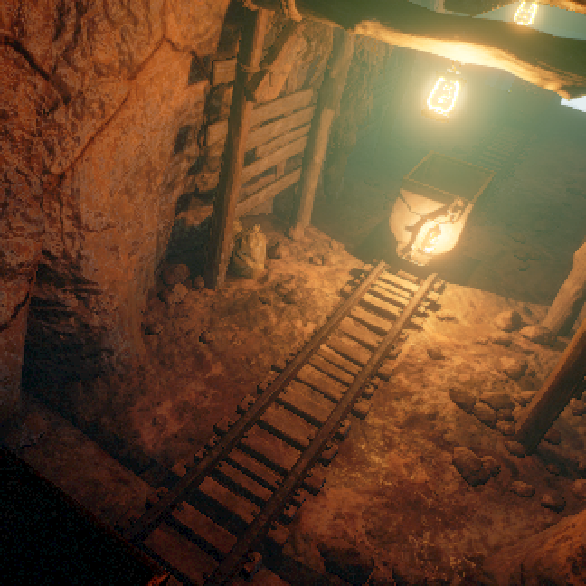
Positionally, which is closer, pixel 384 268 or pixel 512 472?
pixel 512 472

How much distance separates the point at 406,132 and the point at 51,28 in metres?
12.1

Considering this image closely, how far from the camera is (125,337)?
20.5ft

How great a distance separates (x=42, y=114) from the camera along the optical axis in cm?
449

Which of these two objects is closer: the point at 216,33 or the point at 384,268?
the point at 216,33

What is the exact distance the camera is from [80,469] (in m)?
4.98

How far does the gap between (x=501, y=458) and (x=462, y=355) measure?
166 centimetres

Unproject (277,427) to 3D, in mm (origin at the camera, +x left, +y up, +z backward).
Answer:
(185, -1383, -6038)

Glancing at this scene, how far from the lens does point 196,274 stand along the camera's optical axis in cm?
815

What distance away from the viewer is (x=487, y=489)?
621 centimetres

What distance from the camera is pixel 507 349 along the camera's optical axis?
830 cm

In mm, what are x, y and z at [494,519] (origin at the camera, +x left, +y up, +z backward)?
(-1876, -2152, -5888)

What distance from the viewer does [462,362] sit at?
769 cm

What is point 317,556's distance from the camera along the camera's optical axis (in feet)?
16.9

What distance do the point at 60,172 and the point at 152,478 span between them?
2989 millimetres

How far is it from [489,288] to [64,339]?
656 cm

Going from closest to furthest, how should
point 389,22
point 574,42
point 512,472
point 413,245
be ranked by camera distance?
point 574,42, point 389,22, point 512,472, point 413,245

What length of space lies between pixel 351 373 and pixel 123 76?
4.18m

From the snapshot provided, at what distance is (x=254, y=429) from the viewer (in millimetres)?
6057

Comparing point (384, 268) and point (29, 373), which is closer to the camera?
point (29, 373)

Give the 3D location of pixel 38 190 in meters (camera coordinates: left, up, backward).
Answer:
(2.20, 0.88, -4.73)

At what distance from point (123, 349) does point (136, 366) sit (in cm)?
25

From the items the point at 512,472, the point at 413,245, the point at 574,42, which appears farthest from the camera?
the point at 413,245
